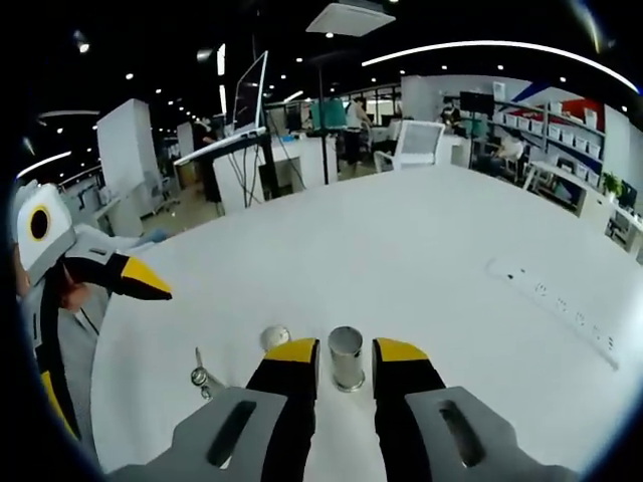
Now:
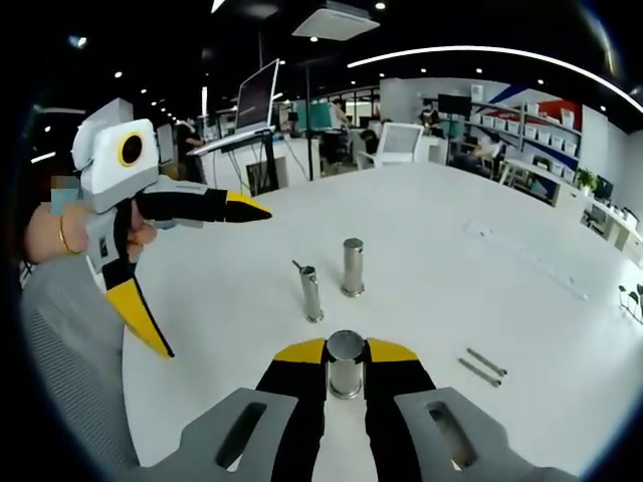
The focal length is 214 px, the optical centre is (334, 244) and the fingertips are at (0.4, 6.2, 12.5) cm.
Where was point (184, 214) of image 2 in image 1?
[98, 280]
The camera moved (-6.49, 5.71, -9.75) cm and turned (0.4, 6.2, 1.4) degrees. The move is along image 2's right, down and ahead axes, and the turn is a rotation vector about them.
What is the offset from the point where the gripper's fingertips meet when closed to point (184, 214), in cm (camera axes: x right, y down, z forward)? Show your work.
In image 1: (98, 280)
Lens distortion: too large to triangulate
Depth by eye ≈ 16.3 cm
Right of the camera ≈ -14.2 cm
Down from the camera ≈ -2.9 cm
From the fingertips = (right, down, depth) - fingertips = (-14.2, -2.9, 16.3) - (0.4, 6.2, 12.5) = (-14.6, -9.1, 3.8) cm
Between the fingers? no
